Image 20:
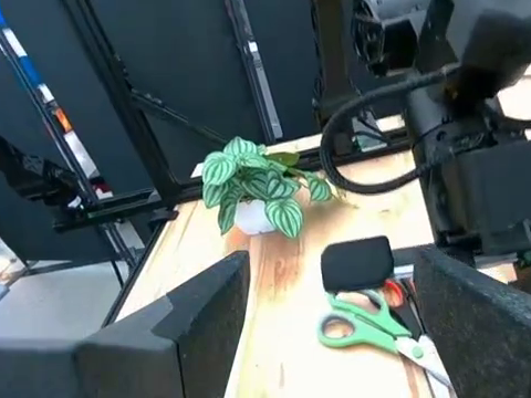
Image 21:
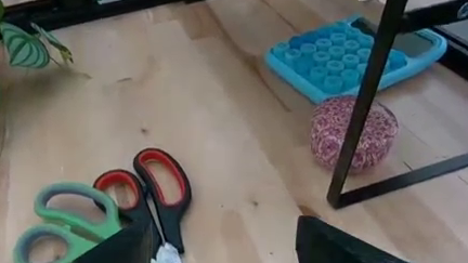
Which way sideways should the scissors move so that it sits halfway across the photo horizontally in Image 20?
left
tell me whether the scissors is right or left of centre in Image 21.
left
